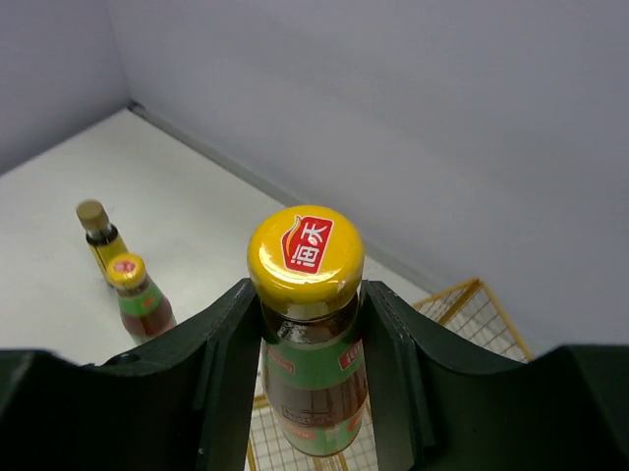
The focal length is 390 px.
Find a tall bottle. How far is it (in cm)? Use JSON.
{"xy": [105, 242], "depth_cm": 46.7}
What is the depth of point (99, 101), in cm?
77.6
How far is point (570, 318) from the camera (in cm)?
52.4
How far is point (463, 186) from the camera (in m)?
0.495
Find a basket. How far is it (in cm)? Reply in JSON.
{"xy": [468, 296], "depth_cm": 35.8}
